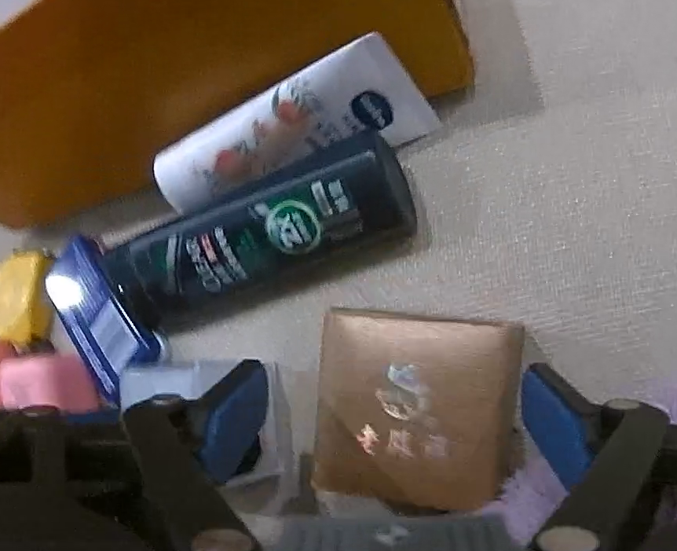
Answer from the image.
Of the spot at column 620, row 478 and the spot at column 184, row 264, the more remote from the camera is the spot at column 184, row 264.
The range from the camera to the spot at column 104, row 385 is 25.1 cm.
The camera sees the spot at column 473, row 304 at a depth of 19.3 cm.
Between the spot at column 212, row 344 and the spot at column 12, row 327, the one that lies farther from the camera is the spot at column 12, row 327.
